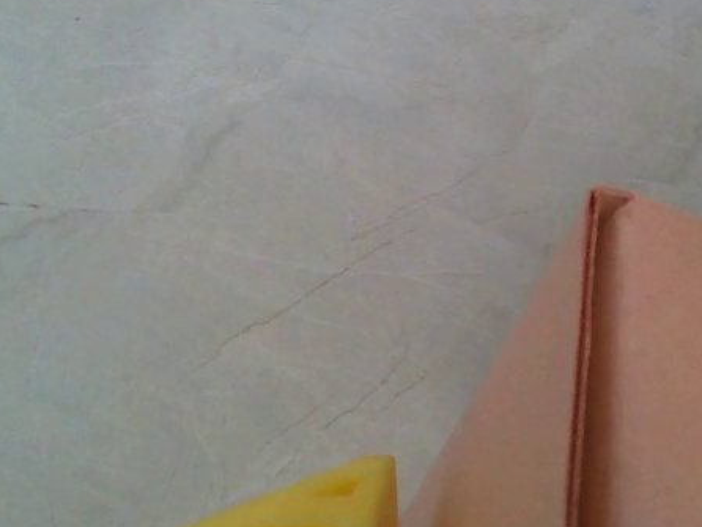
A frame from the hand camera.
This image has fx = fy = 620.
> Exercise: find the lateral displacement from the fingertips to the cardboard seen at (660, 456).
0.023 m to the right.
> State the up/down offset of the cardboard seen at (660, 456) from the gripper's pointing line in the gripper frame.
0.023 m up.
